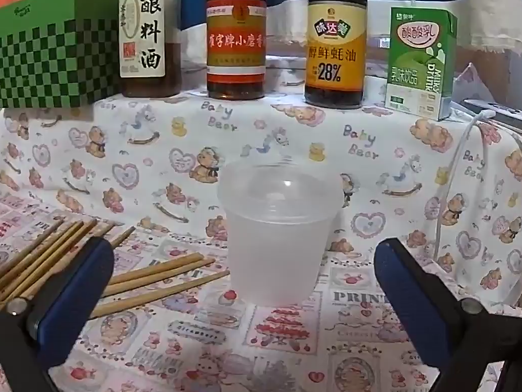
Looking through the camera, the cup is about twenty centimetres away.
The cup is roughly seven centimetres across.
